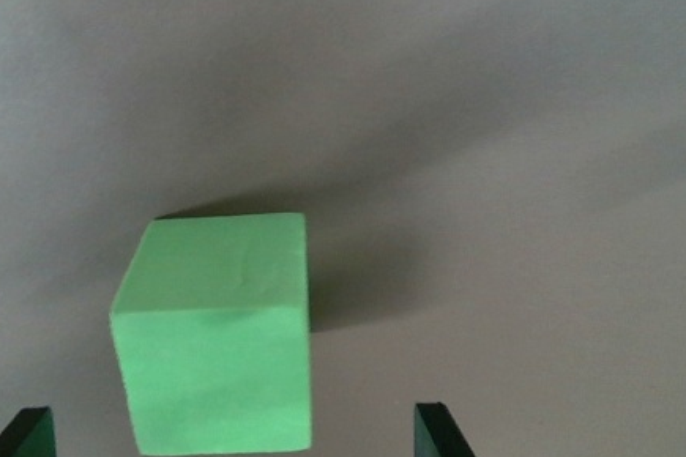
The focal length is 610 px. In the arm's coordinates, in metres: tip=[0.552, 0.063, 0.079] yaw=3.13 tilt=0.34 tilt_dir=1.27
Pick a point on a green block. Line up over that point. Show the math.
Green block: at (218, 330)
Spot straight below the gripper: (247, 356)
Error right in the image ≈ -0.008 m
Error up in the image ≈ 0.010 m
Image right, in the arm's axes = (cos(yaw), sin(yaw)) = (cos(3.13), sin(3.13)) = (-1.000, 0.012)
Image up, in the arm's axes = (-sin(yaw), cos(yaw)) = (-0.012, -1.000)
Move = error right * image right + error up * image up = -0.008 * (-1.000, 0.012) + 0.010 * (-0.012, -1.000) = (0.008, -0.010) m
New position = tip + move = (0.552, 0.063) + (0.008, -0.010) = (0.560, 0.053) m
Length of the move = sqrt(0.008^2 + (-0.010)^2) = 0.013 m
Already lined up (within 0.02 m)? 0.013 < 0.02, so yes
